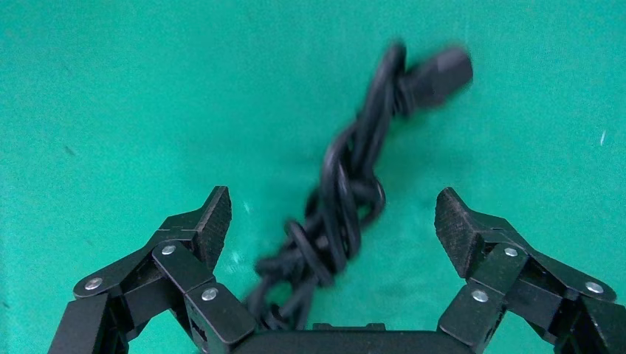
Work out which of the spot at (x=154, y=248) and the spot at (x=1, y=178) is closer to the camera. The spot at (x=154, y=248)
How far from the camera would you say the spot at (x=170, y=150) is? Approx. 6.6 inches
I need to know which is nearer the camera, the spot at (x=492, y=240) or the spot at (x=3, y=253). The spot at (x=492, y=240)
Guess how far the spot at (x=65, y=88) is from the lens. Approx. 6.3 inches
